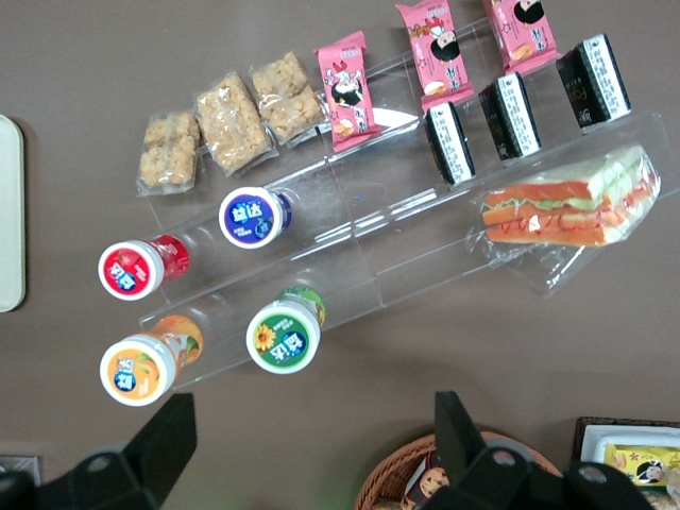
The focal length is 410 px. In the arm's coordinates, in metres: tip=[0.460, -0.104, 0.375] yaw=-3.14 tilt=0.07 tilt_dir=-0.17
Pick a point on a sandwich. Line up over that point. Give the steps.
Sandwich: pixel (591, 202)
Where the gripper would land: (359, 261)
Gap right in the image ~ 0.163 m
Gap up in the image ~ 0.072 m
Image right, in the arm's axes = (cos(yaw), sin(yaw)) = (cos(-3.14), sin(-3.14)) = (-1.000, -0.002)
Image up, in the arm's axes = (-sin(yaw), cos(yaw)) = (0.002, -1.000)
Move = gap right * image right + gap up * image up = 0.163 * (-1.000, -0.002) + 0.072 * (0.002, -1.000) = (-0.163, -0.072) m
New position = tip + move = (0.460, -0.104) + (-0.163, -0.072) = (0.297, -0.176) m
Length of the move = sqrt((-0.163)**2 + (-0.072)**2) = 0.178 m
Lined up already (within 0.02 m)? 0.178 >= 0.02, so no
